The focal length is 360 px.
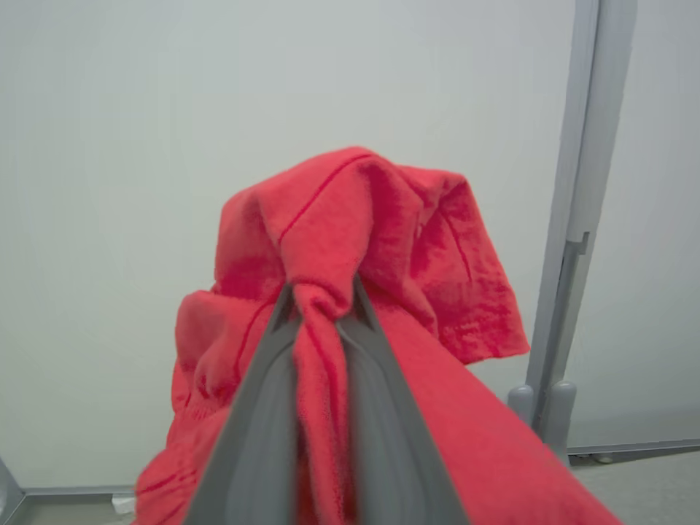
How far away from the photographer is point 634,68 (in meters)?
0.420

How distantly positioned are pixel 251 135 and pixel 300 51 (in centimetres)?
11.2

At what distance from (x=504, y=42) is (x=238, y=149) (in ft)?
1.098

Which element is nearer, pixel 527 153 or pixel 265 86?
pixel 265 86

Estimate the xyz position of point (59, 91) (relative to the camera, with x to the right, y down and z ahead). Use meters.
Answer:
(-0.342, -0.202, 0.387)

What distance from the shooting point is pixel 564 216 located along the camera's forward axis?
0.493 meters

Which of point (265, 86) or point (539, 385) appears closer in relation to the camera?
point (265, 86)

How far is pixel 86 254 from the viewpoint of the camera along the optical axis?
464 mm

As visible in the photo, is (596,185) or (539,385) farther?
(539,385)

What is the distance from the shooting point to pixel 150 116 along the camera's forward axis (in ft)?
1.331

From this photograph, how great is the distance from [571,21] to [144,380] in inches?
29.87

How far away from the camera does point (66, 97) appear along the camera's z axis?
39.1 cm

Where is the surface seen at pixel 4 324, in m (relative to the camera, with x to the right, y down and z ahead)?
(-0.519, 0.094, 0.496)

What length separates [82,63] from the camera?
1.246 feet

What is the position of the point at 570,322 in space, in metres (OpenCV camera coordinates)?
(0.338, 0.093, 0.560)

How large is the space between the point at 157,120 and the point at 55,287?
0.288 meters

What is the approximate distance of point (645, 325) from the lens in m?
0.567

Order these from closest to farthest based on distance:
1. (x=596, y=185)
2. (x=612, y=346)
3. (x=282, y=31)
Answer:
(x=282, y=31), (x=596, y=185), (x=612, y=346)

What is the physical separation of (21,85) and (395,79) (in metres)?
0.443

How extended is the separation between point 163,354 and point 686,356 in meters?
0.845

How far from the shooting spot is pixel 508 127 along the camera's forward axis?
1.442 feet

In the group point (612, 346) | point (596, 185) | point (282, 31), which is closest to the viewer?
point (282, 31)

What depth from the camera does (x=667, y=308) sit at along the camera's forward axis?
55.6cm
